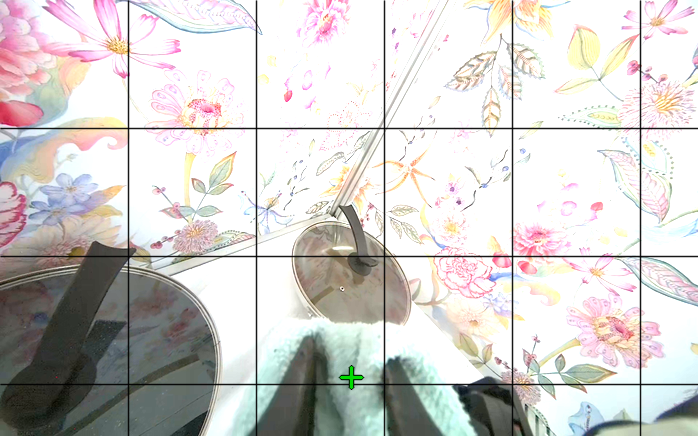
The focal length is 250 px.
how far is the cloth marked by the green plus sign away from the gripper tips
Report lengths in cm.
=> Approx. 1.0 cm.
